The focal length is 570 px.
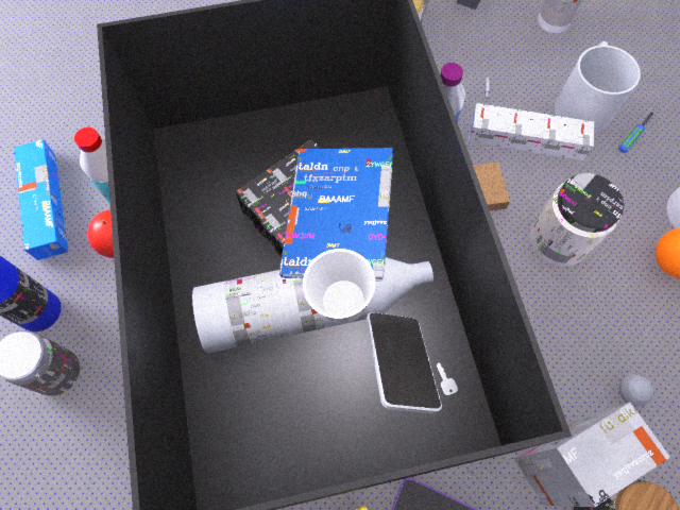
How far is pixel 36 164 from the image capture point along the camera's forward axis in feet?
2.81

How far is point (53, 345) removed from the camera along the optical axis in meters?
0.71

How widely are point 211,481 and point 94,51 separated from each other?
73.9 centimetres

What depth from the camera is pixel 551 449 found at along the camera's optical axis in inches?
23.49

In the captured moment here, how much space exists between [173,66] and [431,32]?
45.8cm

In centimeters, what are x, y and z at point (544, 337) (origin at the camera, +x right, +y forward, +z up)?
(28.2, 79.1, -11.3)

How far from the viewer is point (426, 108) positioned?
75.6 cm

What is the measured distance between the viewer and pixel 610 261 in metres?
0.83

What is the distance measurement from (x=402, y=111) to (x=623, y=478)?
57.8 centimetres

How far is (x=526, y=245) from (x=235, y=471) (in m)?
0.51

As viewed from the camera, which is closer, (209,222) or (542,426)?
(542,426)

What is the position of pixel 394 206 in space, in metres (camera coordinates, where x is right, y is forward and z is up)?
(0.083, 0.867, 0.073)

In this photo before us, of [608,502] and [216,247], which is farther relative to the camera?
[216,247]

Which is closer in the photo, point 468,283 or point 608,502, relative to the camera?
point 608,502

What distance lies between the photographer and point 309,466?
0.72m

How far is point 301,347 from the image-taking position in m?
0.78

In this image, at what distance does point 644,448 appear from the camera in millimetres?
582
